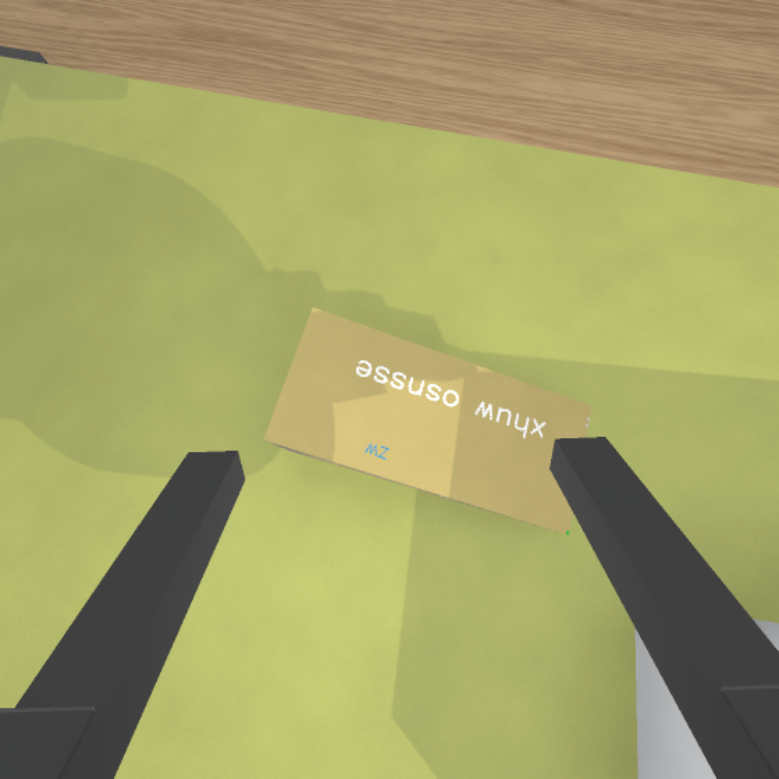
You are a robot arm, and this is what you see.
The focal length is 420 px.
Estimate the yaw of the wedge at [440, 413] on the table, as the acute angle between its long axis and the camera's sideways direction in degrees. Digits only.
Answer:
17
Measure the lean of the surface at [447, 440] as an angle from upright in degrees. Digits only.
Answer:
75
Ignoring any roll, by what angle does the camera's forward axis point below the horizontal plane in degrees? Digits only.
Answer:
74
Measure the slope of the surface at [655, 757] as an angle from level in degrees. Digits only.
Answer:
90
